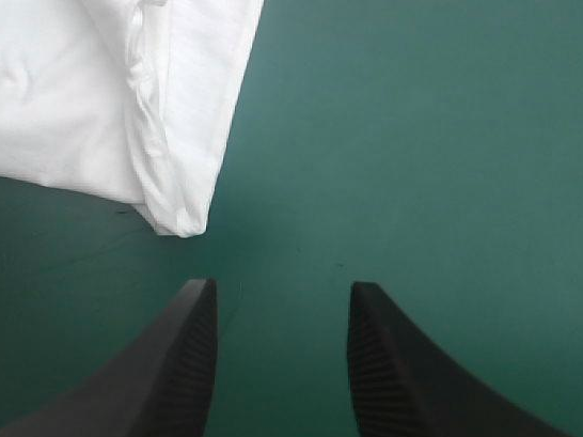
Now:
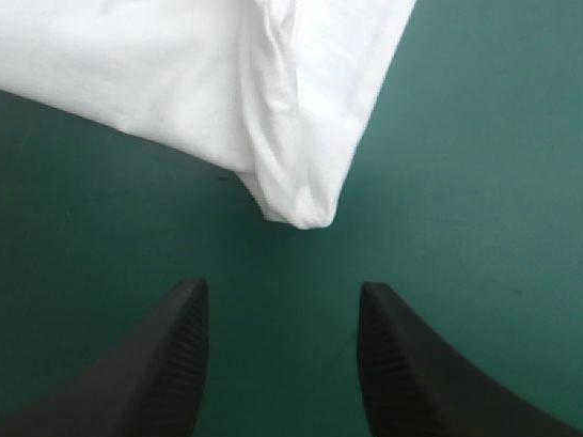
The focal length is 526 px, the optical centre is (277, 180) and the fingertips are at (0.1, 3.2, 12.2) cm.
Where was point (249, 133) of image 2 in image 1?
[137, 174]
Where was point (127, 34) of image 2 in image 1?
[42, 117]
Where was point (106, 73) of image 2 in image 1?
[28, 145]
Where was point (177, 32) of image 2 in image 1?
[79, 112]
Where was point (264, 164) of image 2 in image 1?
[149, 193]
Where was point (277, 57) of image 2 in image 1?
[149, 121]
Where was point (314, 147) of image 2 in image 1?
[186, 180]
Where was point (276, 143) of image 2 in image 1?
[156, 178]
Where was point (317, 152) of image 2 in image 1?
[189, 183]
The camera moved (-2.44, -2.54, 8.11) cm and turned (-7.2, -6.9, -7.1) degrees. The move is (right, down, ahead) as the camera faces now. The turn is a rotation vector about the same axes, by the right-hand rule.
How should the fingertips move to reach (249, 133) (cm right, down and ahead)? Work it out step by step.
Match in image 1: (137, 174)
Lens distortion: small
Corrected for the turn = (137, 174) rotated by (7.2, 6.9, 7.1) degrees = (208, 95)
Shift in x = 208 - 249 = -41 px
Pixels from centre = 208 - 277 = -69 px
Depth = (focal length * move right - pixels from centre * move ahead) / shift = (526 * (-2.44) - (-69) * 8.11) / (-41) = (-1283.44 - (-559.59)) / (-41) = -723.85 / (-41) = 17.7 cm
Right of the camera = (x - centre x) * depth / focal length = (249 - 277) * 17.7 / 526 = -0.9 cm
Down from the camera = (y - centre y) * depth / focal length = (133 - 180) * 17.7 / 526 = -1.6 cm
Offset = (right, down, depth) - fingertips = (-0.9, -1.6, 17.7) - (0.1, 3.2, 12.2) = (-1.0, -4.8, 5.5) cm
Between the fingers? no
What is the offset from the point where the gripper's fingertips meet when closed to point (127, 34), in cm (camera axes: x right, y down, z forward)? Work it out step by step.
Match in image 1: (42, 117)
Lens distortion: small
Corrected for the turn = (42, 117) rotated by (7.2, 6.9, 7.1) degrees = (123, 28)
Shift in y = 28 - 34 = -6 px, too small to triangulate
Depth by eye ≈ 18.3 cm
Right of the camera = (x - centre x) * depth / focal length = (127 - 277) * 18.3 / 526 = -5.2 cm
Down from the camera = (y - centre y) * depth / focal length = (34 - 180) * 18.3 / 526 = -5.1 cm
Offset = (right, down, depth) - fingertips = (-5.2, -5.1, 18.3) - (0.1, 3.2, 12.2) = (-5.3, -8.3, 6.1) cm
Between the fingers? no
